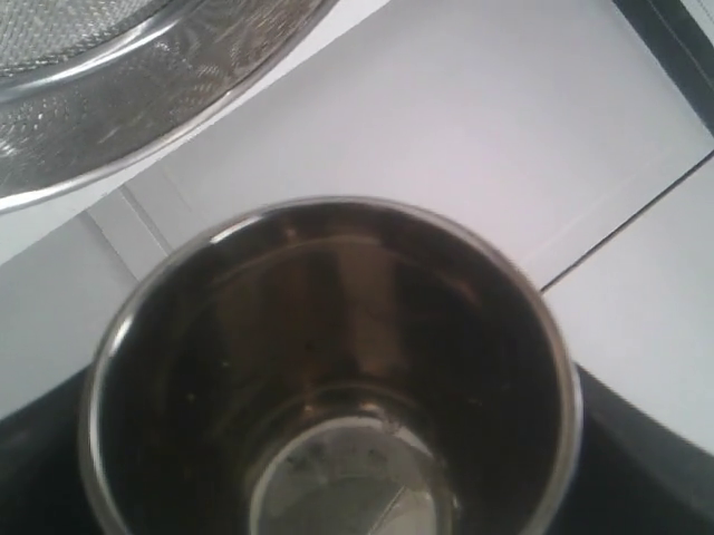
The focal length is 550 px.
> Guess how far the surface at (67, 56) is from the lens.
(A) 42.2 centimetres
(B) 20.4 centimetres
B
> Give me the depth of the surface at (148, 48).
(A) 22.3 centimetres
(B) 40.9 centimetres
A
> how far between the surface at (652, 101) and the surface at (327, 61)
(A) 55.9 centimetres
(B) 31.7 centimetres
A
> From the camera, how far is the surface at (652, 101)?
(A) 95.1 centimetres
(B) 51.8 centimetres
A
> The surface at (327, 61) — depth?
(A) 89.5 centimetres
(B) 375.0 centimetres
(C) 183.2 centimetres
A
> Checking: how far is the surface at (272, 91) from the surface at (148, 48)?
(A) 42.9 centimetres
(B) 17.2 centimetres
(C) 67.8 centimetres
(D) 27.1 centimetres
C
